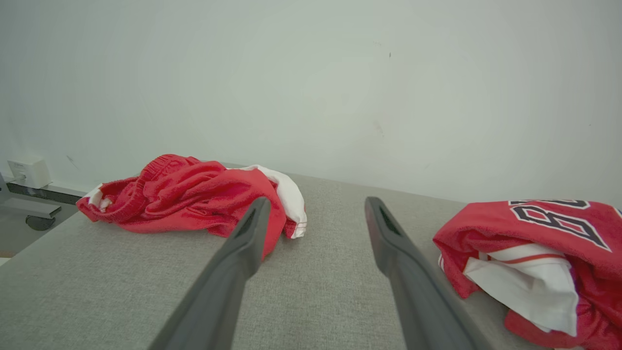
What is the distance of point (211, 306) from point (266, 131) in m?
0.586

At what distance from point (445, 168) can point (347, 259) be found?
51.4 cm

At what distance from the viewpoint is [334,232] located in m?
0.297

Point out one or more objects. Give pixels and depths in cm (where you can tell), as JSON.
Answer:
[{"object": "small white box", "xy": [26, 172]}, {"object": "jersey", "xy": [534, 229], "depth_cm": 19.0}]

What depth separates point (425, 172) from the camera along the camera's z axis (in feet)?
2.123

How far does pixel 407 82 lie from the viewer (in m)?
0.552

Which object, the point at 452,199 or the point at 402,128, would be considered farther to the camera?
the point at 452,199

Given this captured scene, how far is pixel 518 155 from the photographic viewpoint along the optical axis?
0.615 m

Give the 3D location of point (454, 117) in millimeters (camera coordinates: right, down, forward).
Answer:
(353, -169, 581)

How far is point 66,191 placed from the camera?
2.409ft

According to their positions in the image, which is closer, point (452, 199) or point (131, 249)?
point (131, 249)

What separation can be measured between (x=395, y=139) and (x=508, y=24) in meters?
0.337

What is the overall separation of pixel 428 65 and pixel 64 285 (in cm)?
69.2

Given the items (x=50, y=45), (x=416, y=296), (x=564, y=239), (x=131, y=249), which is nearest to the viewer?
(x=416, y=296)

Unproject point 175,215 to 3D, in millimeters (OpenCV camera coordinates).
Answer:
(-140, 30, 243)

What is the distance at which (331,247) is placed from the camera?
272 millimetres

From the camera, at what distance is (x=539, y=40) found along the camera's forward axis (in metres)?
0.500

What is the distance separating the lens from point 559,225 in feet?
0.622
